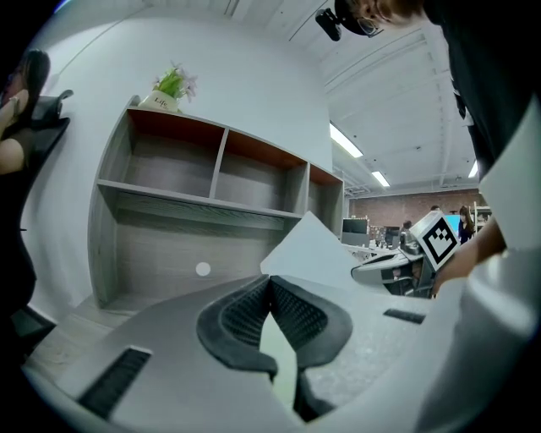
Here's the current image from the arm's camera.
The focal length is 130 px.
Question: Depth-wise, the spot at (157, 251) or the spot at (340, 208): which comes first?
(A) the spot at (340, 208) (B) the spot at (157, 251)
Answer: (B) the spot at (157, 251)

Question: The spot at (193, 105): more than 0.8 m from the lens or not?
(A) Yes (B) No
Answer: (B) No

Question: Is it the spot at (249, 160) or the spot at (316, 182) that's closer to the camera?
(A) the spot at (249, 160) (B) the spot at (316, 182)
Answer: (A) the spot at (249, 160)

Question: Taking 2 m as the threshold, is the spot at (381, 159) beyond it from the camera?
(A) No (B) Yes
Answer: (B) Yes

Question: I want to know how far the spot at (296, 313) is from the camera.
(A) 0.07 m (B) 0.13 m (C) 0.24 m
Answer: (A) 0.07 m

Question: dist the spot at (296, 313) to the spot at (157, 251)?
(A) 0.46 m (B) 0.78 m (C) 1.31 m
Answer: (A) 0.46 m

